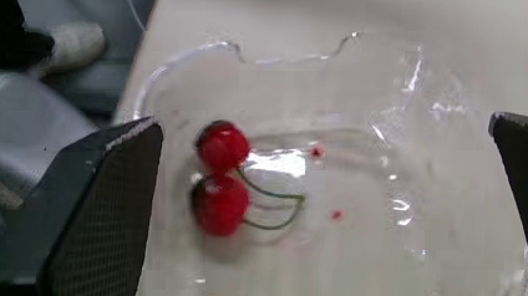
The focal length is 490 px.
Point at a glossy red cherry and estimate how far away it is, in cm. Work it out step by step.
Pixel: (223, 146)
Edge pixels: (208, 126), (236, 168)
Apparent size = √((236 - 208)² + (168 - 126)²) = 50 px
Real size ≈ 2.8 cm
Distance = focal length × real size / apparent size = 490 × 2.8 / 50 = 27.4 cm
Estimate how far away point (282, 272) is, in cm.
24.9
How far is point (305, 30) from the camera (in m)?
0.342
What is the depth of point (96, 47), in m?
1.126
